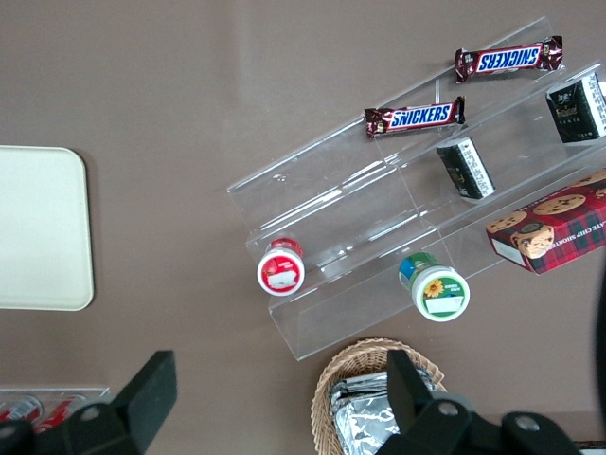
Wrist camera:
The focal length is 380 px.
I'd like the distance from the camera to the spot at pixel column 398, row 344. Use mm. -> Close to 606 mm.
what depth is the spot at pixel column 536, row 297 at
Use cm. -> 60.7 cm, roughly.
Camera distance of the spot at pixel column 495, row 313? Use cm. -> I'd estimate 61.3 cm.
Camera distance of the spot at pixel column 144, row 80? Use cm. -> Roughly 55.2 cm.
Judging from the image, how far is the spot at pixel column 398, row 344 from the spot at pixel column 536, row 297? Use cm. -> Just about 23.4 cm.
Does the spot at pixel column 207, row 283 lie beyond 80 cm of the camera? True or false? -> False.
